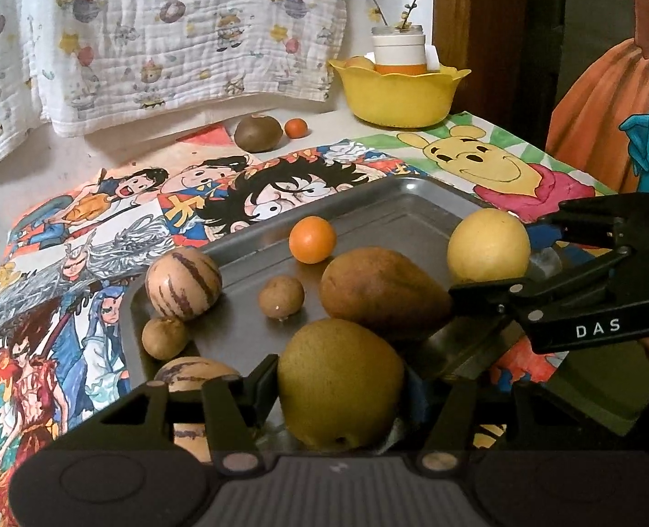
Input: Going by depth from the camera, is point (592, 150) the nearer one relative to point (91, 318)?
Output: No
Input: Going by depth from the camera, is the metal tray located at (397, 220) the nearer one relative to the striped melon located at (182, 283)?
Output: No
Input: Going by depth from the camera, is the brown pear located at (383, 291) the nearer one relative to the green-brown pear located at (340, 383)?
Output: No
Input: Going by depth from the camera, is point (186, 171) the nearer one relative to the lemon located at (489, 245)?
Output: No
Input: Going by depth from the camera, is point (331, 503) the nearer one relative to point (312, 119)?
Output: Yes
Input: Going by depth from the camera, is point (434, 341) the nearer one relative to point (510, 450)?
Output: No
